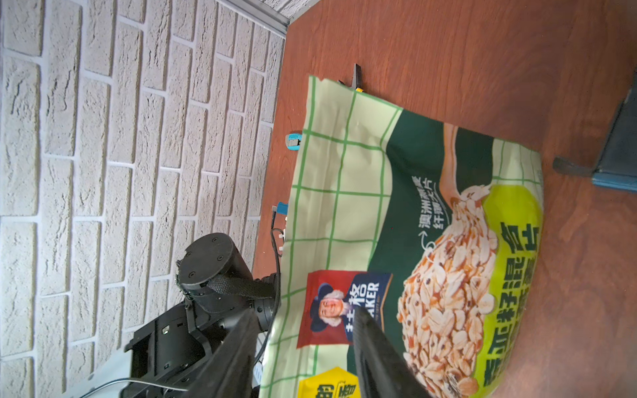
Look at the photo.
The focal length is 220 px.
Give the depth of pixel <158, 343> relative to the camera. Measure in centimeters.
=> Looks like 23.2 centimeters.
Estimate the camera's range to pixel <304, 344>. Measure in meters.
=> I'd estimate 0.116 meters.
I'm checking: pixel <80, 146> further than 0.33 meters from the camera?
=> Yes.
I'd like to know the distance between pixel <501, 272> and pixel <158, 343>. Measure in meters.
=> Roughly 0.306 meters in a straight line.
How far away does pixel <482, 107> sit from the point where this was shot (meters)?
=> The depth is 0.226 meters.
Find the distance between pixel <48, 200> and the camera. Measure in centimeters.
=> It's about 43.1 centimeters away.
